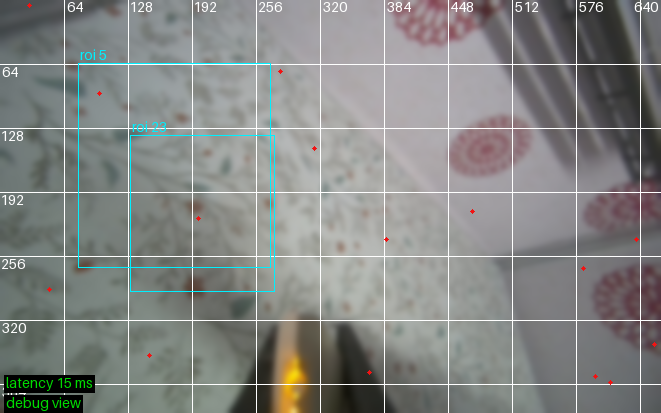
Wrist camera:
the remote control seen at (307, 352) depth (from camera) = 6.8 cm.
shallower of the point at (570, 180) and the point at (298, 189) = The point at (298, 189).
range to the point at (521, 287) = 76.6 cm.
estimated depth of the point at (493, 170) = 62.3 cm.
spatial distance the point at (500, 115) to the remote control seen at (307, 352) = 67.0 cm.
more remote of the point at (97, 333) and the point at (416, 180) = The point at (416, 180).
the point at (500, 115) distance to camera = 52.5 cm.
